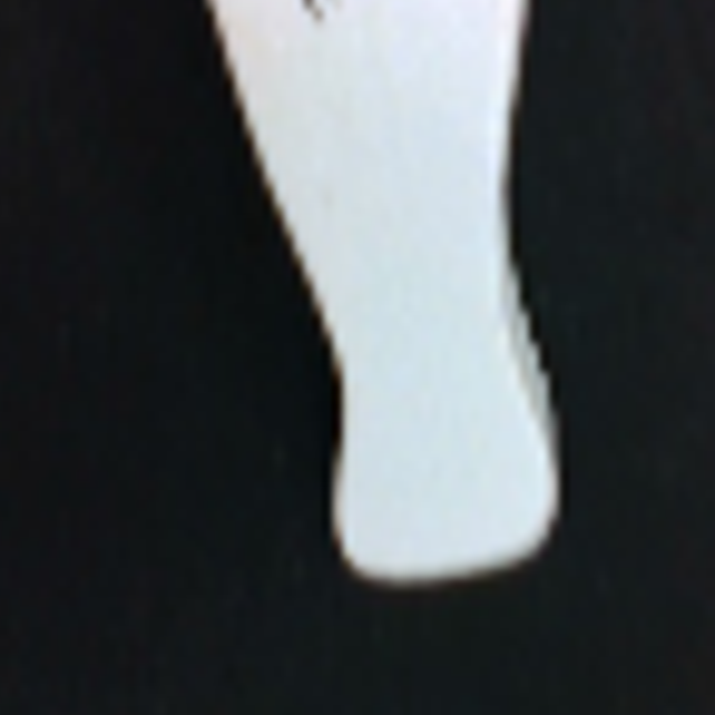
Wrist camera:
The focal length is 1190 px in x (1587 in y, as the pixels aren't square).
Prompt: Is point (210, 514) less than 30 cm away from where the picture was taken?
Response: Yes

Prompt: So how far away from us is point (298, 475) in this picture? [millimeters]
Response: 149 mm or so.

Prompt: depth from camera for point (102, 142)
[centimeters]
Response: It's roughly 13.3 cm from the lens.

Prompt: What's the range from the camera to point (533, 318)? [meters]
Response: It's roughly 0.143 m from the lens.

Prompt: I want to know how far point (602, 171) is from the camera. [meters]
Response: Its depth is about 0.138 m.

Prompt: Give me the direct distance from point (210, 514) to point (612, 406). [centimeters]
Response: The distance is about 5.2 cm.

